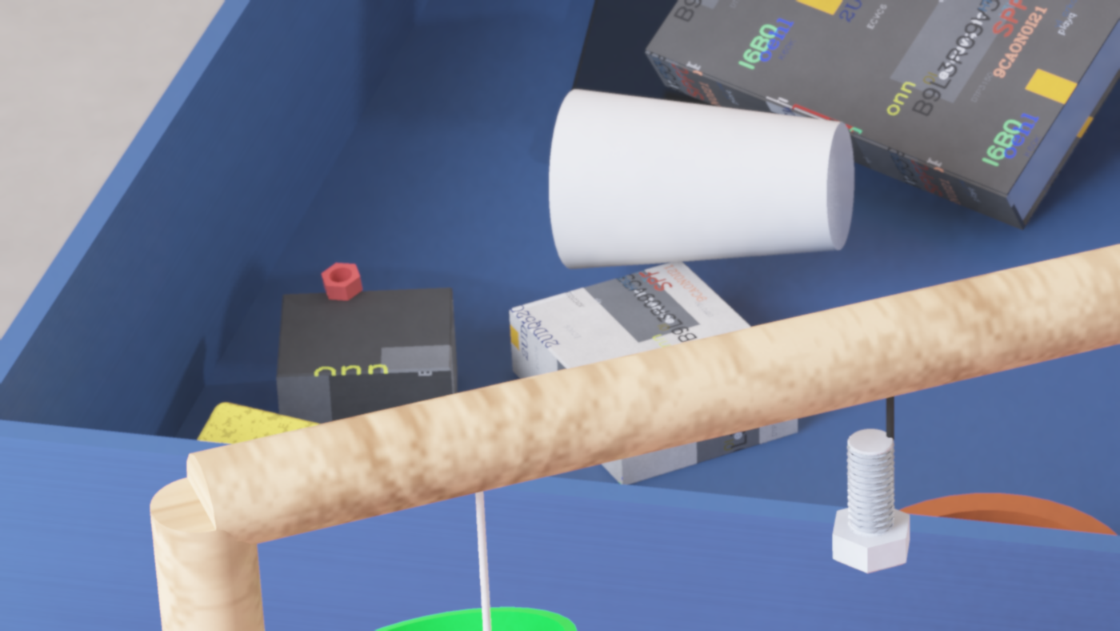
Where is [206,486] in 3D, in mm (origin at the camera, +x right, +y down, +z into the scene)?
(-84, 41, 1107)

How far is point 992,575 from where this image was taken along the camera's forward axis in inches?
55.78

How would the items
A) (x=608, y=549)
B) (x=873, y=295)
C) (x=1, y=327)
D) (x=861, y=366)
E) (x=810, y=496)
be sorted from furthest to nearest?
(x=1, y=327)
(x=873, y=295)
(x=810, y=496)
(x=608, y=549)
(x=861, y=366)

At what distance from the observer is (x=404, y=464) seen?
44.02 inches

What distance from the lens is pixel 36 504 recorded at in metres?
1.49

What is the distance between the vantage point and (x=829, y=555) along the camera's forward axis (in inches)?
56.21

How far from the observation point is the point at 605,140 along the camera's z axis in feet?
5.60

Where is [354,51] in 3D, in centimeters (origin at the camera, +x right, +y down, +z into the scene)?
(-8.3, -10.7, 188.0)

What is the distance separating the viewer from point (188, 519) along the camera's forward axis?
1111 millimetres

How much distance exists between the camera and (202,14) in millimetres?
3892

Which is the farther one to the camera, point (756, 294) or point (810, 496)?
point (756, 294)

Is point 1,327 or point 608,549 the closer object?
point 608,549

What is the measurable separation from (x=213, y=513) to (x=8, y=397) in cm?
42.4

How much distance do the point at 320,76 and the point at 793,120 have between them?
22.3cm

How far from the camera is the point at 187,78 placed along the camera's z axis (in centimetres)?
168.5

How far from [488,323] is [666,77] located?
0.578ft

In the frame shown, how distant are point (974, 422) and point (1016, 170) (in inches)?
5.46
